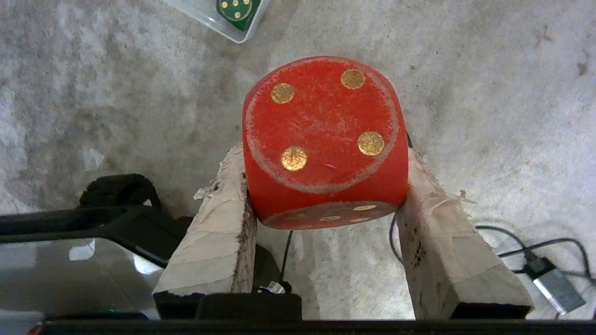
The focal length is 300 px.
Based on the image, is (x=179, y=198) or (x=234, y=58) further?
(x=179, y=198)

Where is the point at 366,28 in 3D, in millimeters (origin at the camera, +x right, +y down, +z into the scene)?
(103, -212, 447)

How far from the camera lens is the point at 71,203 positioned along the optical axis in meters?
0.57

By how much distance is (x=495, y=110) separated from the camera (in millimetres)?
473

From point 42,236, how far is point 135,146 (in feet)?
0.81

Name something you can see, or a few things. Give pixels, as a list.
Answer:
- red die (323, 140)

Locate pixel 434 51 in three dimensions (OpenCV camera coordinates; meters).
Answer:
(0.208, -0.179, 0.451)

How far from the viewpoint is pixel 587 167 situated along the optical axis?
1.656 ft

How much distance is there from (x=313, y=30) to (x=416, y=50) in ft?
0.53

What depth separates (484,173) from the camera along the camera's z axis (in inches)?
19.92

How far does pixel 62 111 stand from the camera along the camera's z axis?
0.51 meters

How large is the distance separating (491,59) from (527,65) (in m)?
0.06

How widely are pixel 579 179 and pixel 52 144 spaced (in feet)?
3.05

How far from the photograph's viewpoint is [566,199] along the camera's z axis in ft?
1.72

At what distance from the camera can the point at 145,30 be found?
46.5 centimetres

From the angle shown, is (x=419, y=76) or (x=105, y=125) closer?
(x=419, y=76)

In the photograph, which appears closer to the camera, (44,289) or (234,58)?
(44,289)

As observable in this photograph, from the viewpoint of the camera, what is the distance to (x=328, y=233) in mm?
554
